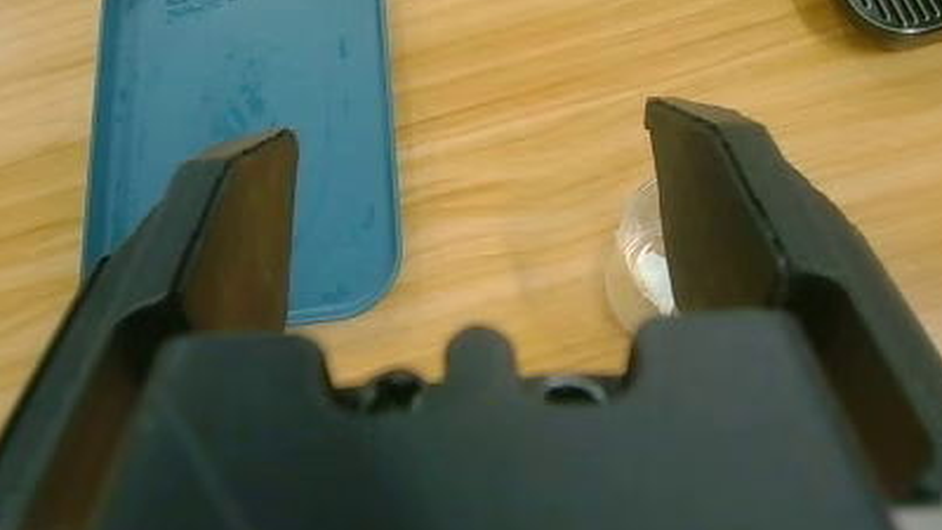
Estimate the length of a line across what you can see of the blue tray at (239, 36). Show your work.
Real span ≈ 17.1 cm
Edge pixels: (95, 126), (392, 126)
Apparent span = 392 − 95 = 297 px
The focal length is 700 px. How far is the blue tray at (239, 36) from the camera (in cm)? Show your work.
Depth = focal length × real span ÷ apparent span = 700 × 17.1 ÷ 297 = 40.3 cm
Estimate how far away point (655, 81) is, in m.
0.387
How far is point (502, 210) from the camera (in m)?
0.371
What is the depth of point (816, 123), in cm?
37.2
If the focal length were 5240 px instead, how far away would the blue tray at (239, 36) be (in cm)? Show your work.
Depth = focal length × real span ÷ apparent span = 5240 × 17.1 ÷ 297 = 301.7 cm
